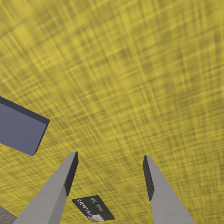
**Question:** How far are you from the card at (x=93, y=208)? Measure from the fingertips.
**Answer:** The card at (x=93, y=208) is located 0.204 m from the end effector's fingertips.

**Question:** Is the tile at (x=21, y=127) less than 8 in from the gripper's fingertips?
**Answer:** yep

